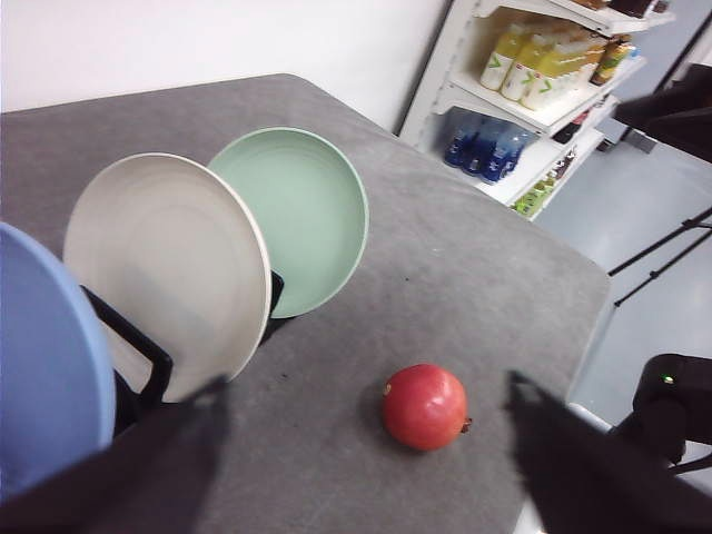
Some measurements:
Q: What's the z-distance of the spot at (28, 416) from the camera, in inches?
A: 13.1 inches.
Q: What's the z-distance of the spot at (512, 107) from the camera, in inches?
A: 61.7 inches.
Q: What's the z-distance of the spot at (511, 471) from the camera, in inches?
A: 20.3 inches.
